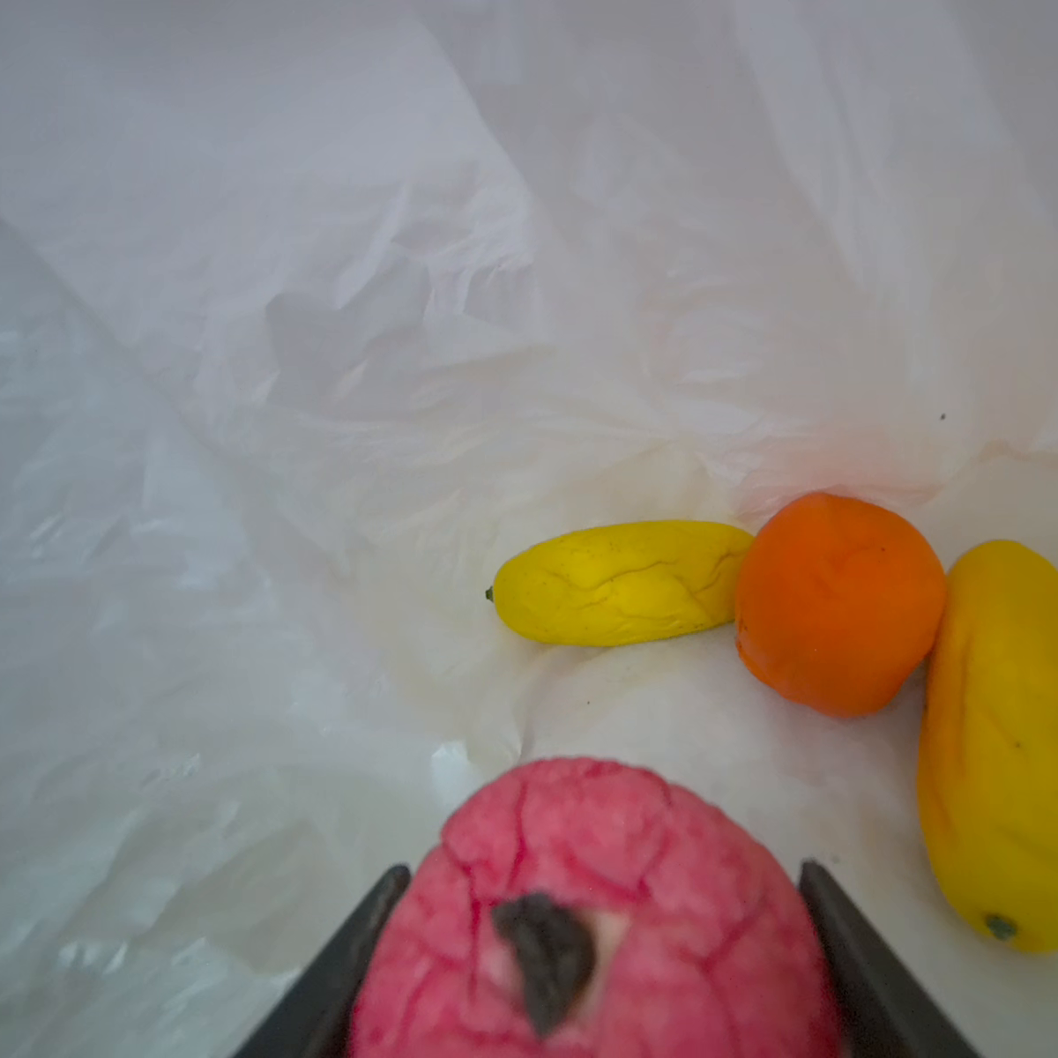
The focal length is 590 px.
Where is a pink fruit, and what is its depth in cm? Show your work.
Pixel: (584, 853)
Edges: (396, 908), (804, 908)
Span in pixels = 804 - 396 = 408 px
Actual span ≈ 4.9 cm
Distance = focal length · actual span / span in pixels = 590 · 4.9 / 408 = 7.1 cm
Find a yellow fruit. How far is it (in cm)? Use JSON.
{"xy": [1019, 755], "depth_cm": 15.9}
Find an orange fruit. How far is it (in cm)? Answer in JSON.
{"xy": [843, 575], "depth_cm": 18.9}
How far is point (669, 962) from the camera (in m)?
0.06
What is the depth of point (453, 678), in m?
0.27
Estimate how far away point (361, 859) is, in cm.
21.8
